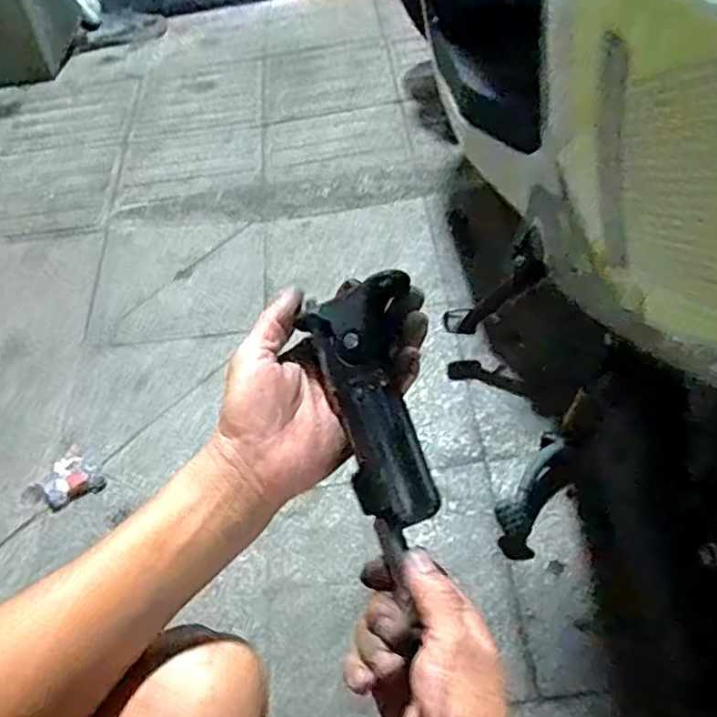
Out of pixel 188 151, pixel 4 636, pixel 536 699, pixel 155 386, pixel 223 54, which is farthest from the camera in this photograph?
pixel 223 54

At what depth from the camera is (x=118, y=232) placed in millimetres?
1236

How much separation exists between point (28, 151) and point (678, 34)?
146.7 cm

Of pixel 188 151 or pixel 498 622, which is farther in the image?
pixel 188 151

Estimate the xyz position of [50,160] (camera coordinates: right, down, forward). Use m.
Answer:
(-0.641, -0.410, 1.411)

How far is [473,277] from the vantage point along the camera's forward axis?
1.09m

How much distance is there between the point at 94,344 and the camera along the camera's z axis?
42.21 inches

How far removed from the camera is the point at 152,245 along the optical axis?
1.21m

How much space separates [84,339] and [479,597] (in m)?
0.74

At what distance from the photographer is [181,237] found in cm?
121.0

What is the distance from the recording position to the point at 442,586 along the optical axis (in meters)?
0.36

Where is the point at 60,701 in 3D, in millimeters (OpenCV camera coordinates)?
(-155, 179, 337)

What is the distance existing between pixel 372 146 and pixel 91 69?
2.855ft

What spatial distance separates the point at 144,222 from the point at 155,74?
563mm

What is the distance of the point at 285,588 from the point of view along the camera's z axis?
2.630ft

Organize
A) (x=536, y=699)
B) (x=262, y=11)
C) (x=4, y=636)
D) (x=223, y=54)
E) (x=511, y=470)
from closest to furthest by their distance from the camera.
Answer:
(x=4, y=636) → (x=536, y=699) → (x=511, y=470) → (x=223, y=54) → (x=262, y=11)

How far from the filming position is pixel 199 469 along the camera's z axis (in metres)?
0.39

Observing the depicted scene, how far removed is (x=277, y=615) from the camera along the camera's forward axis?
2.560 feet

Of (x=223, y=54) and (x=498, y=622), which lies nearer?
(x=498, y=622)

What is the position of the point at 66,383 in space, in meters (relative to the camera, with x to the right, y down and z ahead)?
(-0.447, 0.040, 1.018)

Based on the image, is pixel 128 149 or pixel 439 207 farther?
pixel 128 149

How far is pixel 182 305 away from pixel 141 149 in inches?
19.28

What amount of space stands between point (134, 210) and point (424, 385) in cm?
69.4
